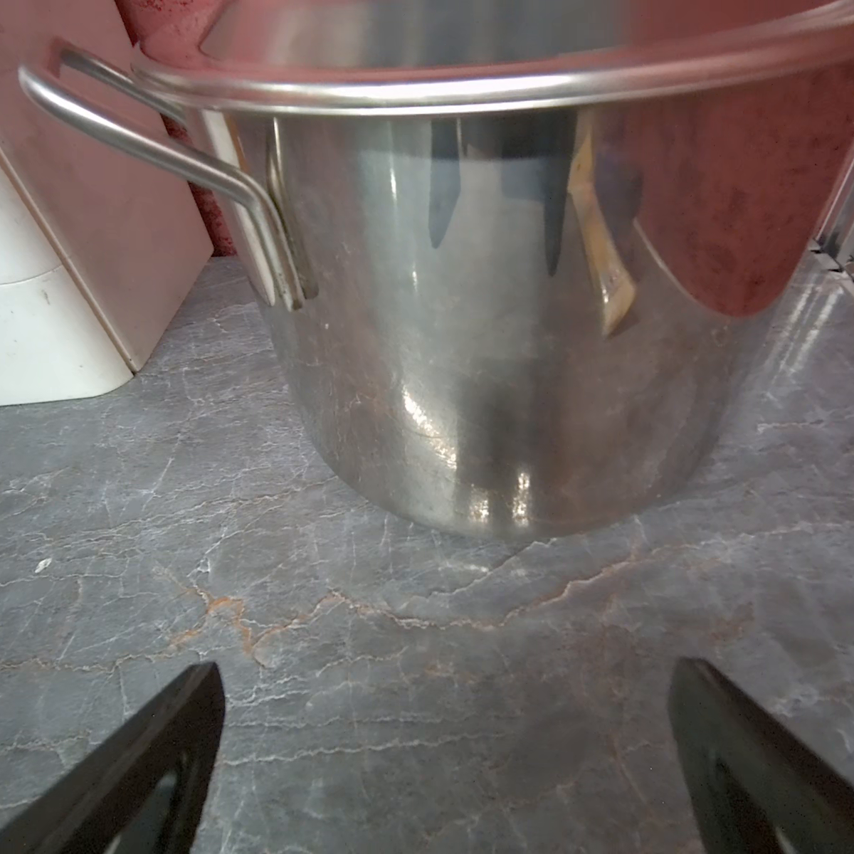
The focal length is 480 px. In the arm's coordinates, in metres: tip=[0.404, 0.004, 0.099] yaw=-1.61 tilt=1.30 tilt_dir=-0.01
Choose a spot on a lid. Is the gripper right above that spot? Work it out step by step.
Lid: at (426, 72)
Where the gripper would land: (465, 802)
Gap right in the picture ≈ 0.004 m
Gap up in the picture ≈ 0.074 m
Picture right, in the arm's axes = (cos(yaw), sin(yaw)) = (cos(-1.61), sin(-1.61)) = (-0.039, -0.999)
Picture up, in the arm's axes = (-sin(yaw), cos(yaw)) = (0.999, -0.039)
Move = gap right · picture right + gap up · picture up = 0.004 · (-0.039, -0.999) + 0.074 · (0.999, -0.039) = (0.074, -0.007) m
Goal = tip + move = (0.404, 0.004) + (0.074, -0.007) = (0.478, -0.003) m
Length of the move = √(0.074² + (-0.007)²) = 0.074 m
Lined up (within 0.02 m)? 0.074 ≥ 0.02, so no
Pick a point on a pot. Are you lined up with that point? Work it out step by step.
Pot: at (469, 286)
Where the gripper would land: (465, 802)
Gap right in the picture ≈ 0.011 m
Gap up in the picture ≈ 0.080 m
Picture right, in the arm's axes = (cos(yaw), sin(yaw)) = (cos(-1.61), sin(-1.61)) = (-0.039, -0.999)
Picture up, in the arm's axes = (-sin(yaw), cos(yaw)) = (0.999, -0.039)
Move = gap right · picture right + gap up · picture up = 0.011 · (-0.039, -0.999) + 0.080 · (0.999, -0.039) = (0.079, -0.014) m
Goal = tip + move = (0.404, 0.004) + (0.079, -0.014) = (0.483, -0.010) m
Length of the move = √(0.079² + (-0.014)²) = 0.080 m
Lined up (within 0.02 m)? 0.080 ≥ 0.02, so no
